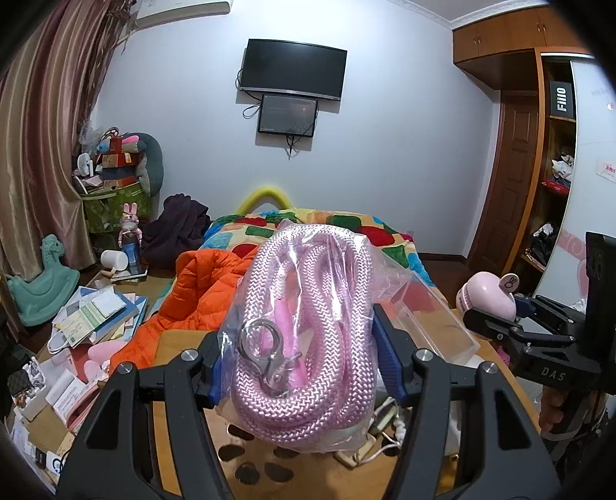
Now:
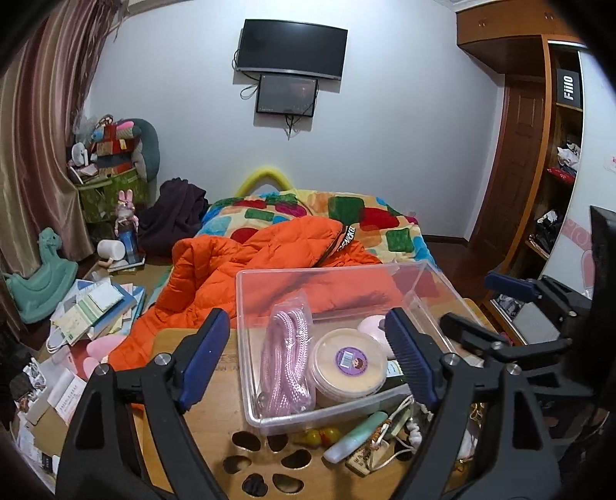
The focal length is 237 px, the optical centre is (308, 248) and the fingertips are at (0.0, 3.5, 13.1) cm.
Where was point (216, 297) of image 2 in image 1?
[218, 304]
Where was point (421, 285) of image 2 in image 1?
[414, 299]
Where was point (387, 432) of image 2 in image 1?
[372, 425]
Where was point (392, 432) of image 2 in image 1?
[378, 426]
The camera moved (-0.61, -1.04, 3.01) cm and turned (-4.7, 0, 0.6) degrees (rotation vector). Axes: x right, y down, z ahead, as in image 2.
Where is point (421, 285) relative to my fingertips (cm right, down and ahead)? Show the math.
In image 1: (414, 299)
Lens distortion: too large to triangulate
Depth ≈ 31.1 cm
Right of the camera ≈ 16.3 cm
Down from the camera ≈ 5.3 cm
From the fingertips = (right, down, depth) − fingertips = (16.3, 5.3, 31.1) − (0.0, 3.5, 13.1) = (16.3, 1.8, 18.0) cm
Between the fingers? no
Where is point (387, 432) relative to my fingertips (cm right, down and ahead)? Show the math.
In image 1: (372, 425)
Lens distortion: too large to triangulate
Depth ≈ 15.5 cm
Right of the camera ≈ 7.0 cm
Down from the camera ≈ 16.4 cm
From the fingertips = (right, down, depth) − fingertips = (7.0, 16.4, 15.5) − (0.0, 3.5, 13.1) = (7.0, 12.9, 2.4) cm
Between the fingers? no
